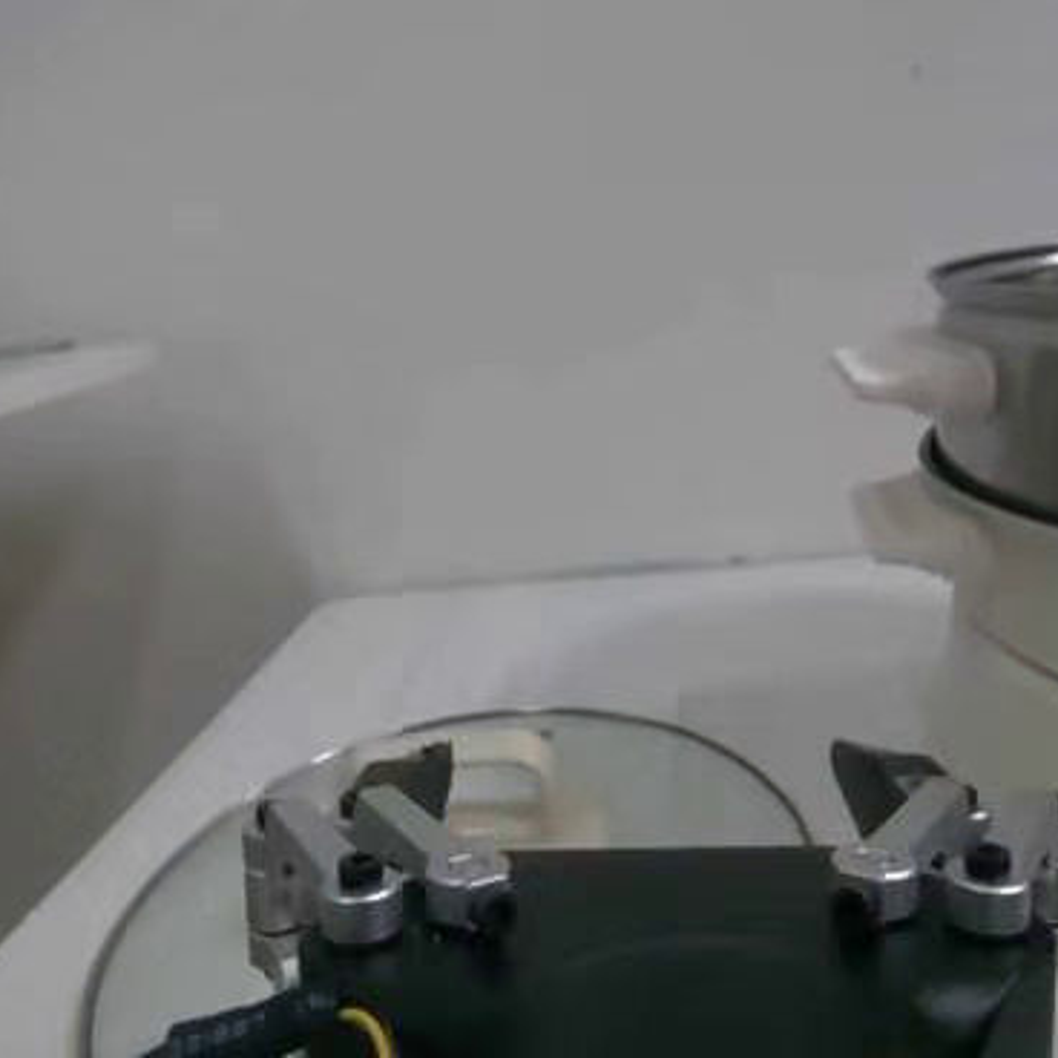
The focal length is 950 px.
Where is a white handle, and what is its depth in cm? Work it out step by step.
Position in the image: (921, 372)
Opposite edges: (840, 373), (993, 373)
Size in pixels = 993 − 840 = 153 px
Real size ≈ 5.1 cm
Distance = focal length × real size / size in pixels = 950 × 5.1 / 153 = 31.7 cm
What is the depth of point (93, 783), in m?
0.819
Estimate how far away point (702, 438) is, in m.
0.681
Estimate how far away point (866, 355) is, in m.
0.346
